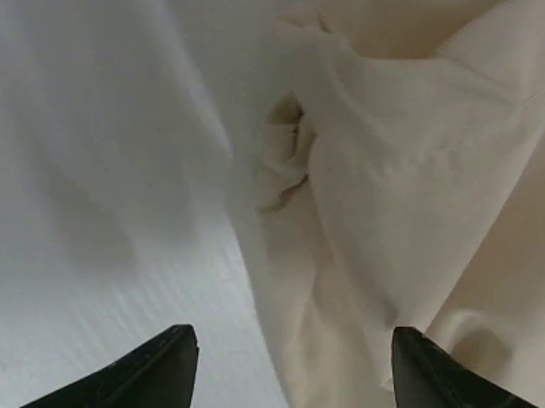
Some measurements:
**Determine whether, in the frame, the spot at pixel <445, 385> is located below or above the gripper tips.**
Below.

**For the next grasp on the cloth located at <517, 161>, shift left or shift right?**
right

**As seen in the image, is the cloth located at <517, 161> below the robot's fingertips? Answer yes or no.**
No.

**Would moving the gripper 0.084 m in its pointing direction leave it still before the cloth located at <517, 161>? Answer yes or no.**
No.

